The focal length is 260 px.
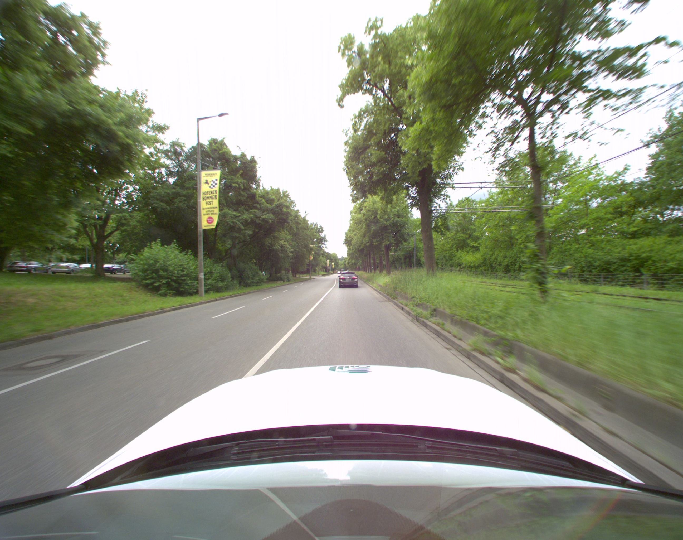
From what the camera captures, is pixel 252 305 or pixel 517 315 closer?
pixel 517 315

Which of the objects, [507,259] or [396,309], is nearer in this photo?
[396,309]

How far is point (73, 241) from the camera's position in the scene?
9658mm

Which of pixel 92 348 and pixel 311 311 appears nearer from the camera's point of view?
pixel 92 348

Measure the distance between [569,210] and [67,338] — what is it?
32467mm

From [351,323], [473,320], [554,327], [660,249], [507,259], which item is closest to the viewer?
[554,327]

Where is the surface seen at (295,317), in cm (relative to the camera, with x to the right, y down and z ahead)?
(-170, 160, 847)

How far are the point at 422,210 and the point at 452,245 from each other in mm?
34952

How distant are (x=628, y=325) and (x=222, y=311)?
1150cm

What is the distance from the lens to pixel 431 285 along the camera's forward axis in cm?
946

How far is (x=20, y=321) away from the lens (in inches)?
303

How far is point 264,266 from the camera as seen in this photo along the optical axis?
1425 inches

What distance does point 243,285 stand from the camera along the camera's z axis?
25.5 meters

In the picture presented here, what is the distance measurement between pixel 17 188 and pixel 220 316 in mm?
8094

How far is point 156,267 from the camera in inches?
591

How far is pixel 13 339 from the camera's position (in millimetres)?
6157

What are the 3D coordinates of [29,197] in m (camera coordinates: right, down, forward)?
(-10.83, -2.40, 8.73)

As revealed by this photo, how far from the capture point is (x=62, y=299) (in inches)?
412

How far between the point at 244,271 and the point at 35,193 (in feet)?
60.8

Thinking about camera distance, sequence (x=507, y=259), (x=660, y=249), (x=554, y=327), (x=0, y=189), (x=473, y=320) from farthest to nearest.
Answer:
1. (x=507, y=259)
2. (x=660, y=249)
3. (x=0, y=189)
4. (x=473, y=320)
5. (x=554, y=327)

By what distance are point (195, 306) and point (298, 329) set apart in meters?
9.18

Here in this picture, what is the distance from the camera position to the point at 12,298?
9.29m

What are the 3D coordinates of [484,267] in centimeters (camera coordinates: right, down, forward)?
(1876, -10, 3454)
